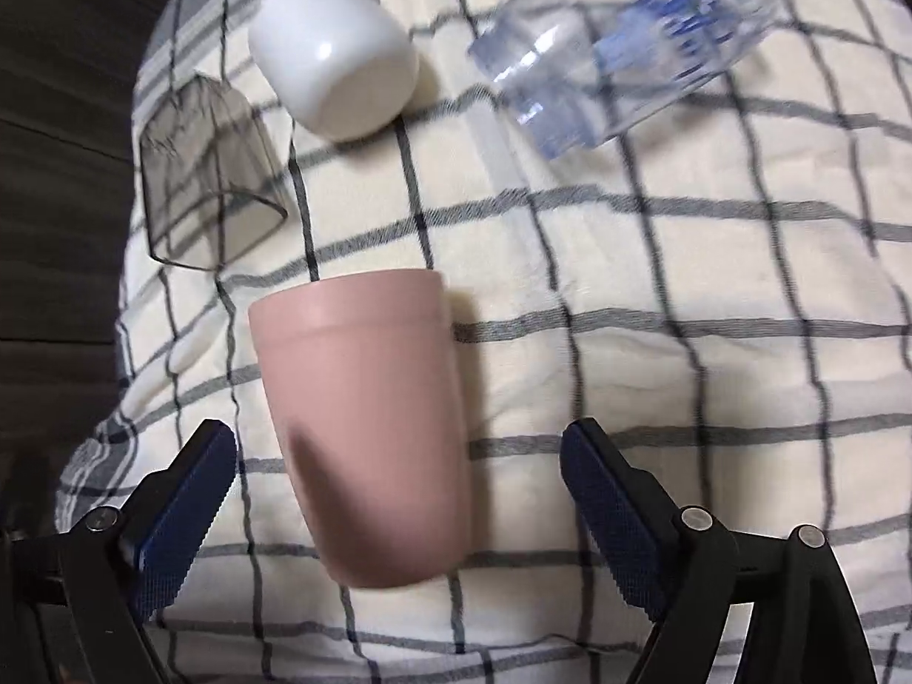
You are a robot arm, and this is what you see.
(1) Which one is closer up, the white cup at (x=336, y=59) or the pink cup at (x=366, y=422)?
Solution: the pink cup
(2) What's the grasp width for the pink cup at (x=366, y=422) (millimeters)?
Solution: 66 millimeters
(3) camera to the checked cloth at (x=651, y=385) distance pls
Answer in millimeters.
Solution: 151 millimeters
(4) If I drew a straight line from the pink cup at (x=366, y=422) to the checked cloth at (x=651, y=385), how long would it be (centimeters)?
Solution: 10.6 centimeters
